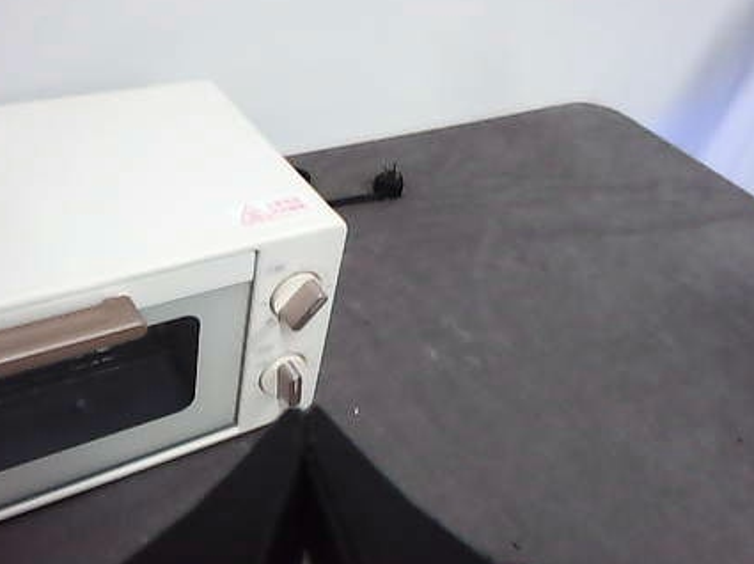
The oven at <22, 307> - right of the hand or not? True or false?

False

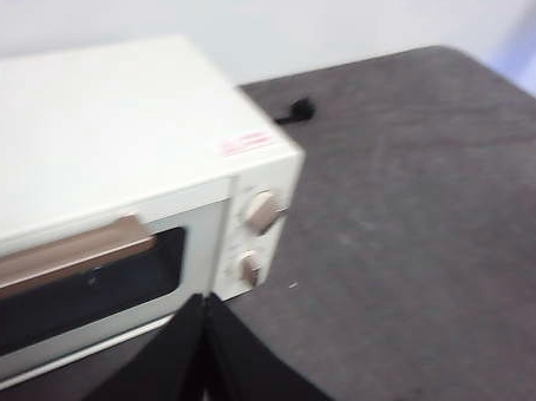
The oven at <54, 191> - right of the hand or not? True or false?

False

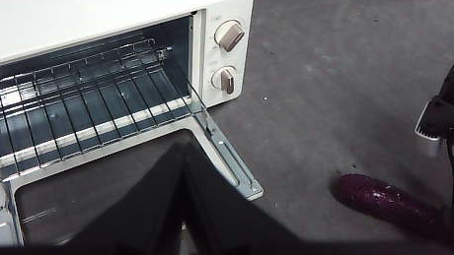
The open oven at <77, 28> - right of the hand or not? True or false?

False

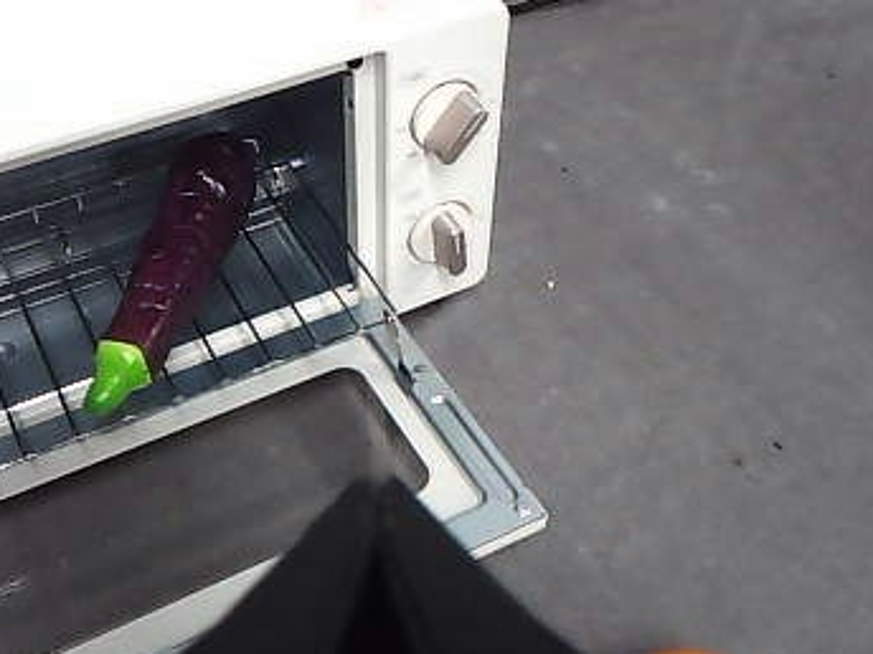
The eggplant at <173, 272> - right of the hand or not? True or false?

False

